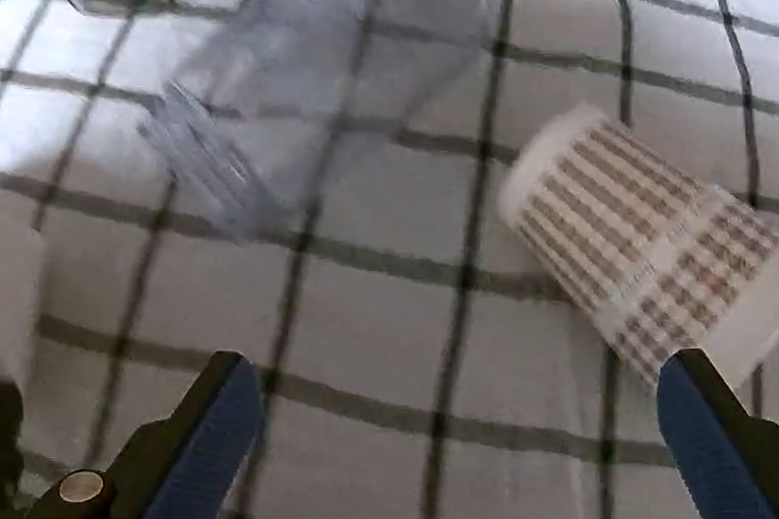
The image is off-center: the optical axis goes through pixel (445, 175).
Q1. What is the position of the houndstooth paper cup expressed in the camera frame? Axes: x right, y down, z forward. Answer in inches.
A1. [2.3, 0.8, 6.4]

